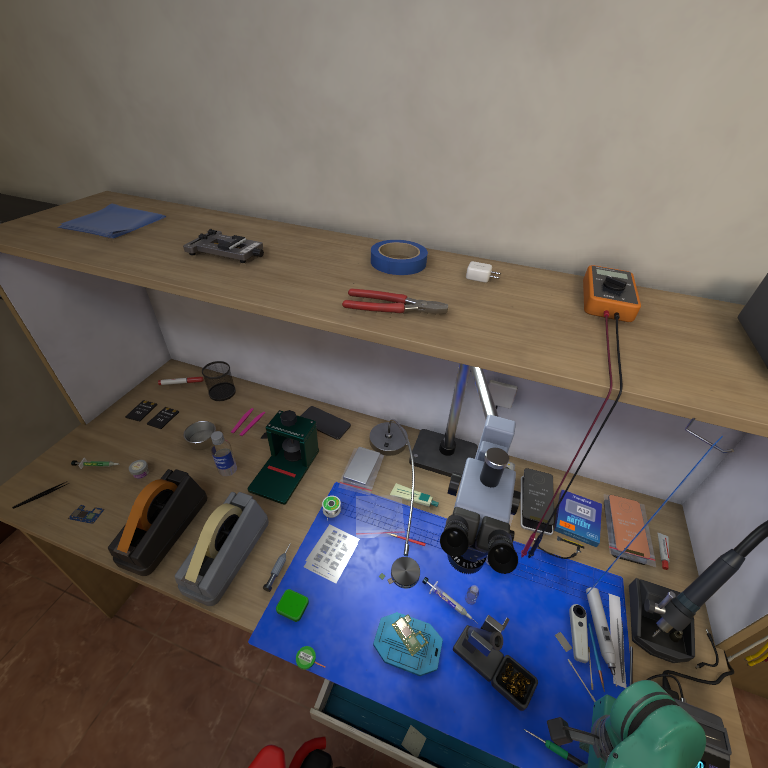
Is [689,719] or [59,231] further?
[59,231]

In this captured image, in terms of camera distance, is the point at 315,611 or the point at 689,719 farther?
the point at 315,611

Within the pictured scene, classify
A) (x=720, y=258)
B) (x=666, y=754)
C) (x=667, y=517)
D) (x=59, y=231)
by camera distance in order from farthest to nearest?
(x=667, y=517) → (x=59, y=231) → (x=720, y=258) → (x=666, y=754)

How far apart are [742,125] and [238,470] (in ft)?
3.971

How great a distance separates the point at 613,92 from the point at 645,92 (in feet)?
0.148

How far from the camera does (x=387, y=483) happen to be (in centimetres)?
107.9

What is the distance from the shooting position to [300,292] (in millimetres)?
714

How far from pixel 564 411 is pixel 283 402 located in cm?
81.4

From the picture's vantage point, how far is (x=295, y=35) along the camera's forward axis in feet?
2.439

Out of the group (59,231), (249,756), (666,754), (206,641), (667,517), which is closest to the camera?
(666,754)

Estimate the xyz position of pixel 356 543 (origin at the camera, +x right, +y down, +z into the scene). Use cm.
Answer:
(-6.3, 36.7, 94.5)

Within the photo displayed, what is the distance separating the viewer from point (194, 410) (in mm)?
1253

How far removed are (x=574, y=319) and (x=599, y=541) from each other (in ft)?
1.896

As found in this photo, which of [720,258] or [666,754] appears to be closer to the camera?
[666,754]

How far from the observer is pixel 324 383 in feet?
4.099

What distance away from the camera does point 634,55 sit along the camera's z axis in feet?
2.009

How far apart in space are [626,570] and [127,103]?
5.085 ft

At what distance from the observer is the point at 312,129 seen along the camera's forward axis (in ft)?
2.729

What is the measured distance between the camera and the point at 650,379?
1.866 ft

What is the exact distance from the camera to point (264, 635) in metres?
0.795

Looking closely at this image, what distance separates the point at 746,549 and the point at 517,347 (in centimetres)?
57.3

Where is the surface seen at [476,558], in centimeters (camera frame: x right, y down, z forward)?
(15.2, 28.6, 67.3)

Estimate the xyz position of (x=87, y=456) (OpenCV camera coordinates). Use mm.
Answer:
(-798, 195, 1105)
